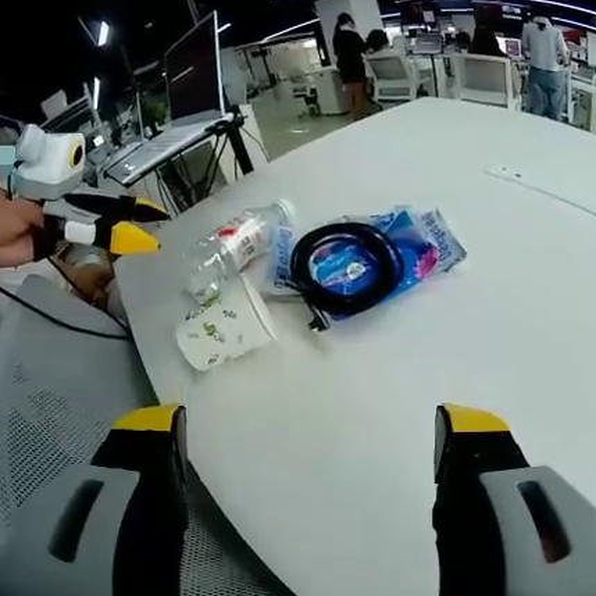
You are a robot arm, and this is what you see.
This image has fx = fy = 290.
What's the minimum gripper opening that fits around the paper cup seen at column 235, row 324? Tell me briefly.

Something like 5.0 centimeters.

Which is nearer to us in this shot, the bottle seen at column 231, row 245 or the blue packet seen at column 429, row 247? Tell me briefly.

The blue packet, it seems.

